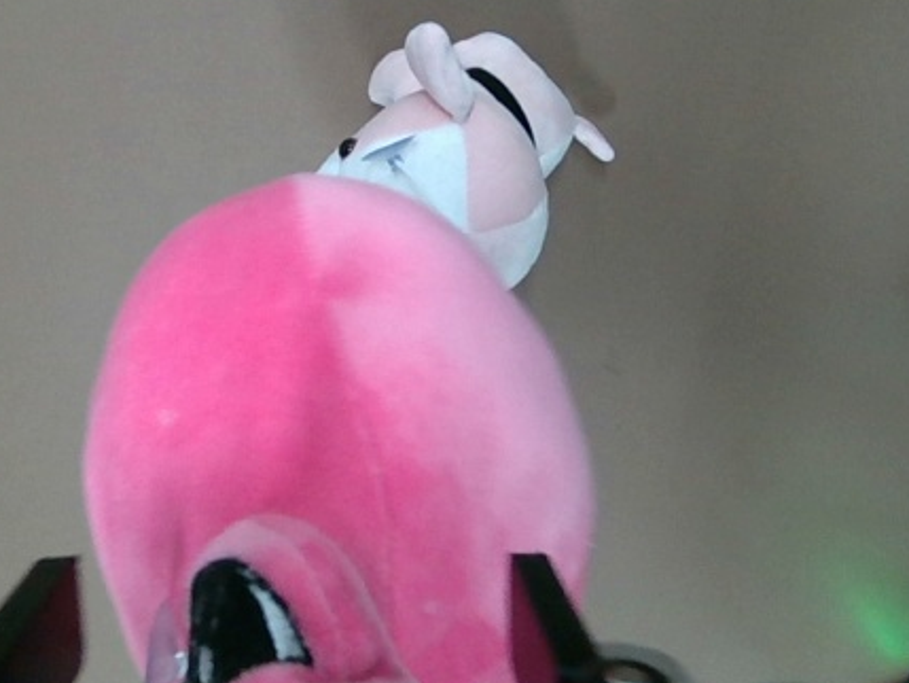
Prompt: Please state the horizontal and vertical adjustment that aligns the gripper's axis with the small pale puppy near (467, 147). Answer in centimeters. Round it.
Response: 6 centimeters to the right and 9 centimeters up

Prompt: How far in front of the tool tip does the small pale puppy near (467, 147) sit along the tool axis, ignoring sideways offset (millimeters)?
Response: About 204 millimeters

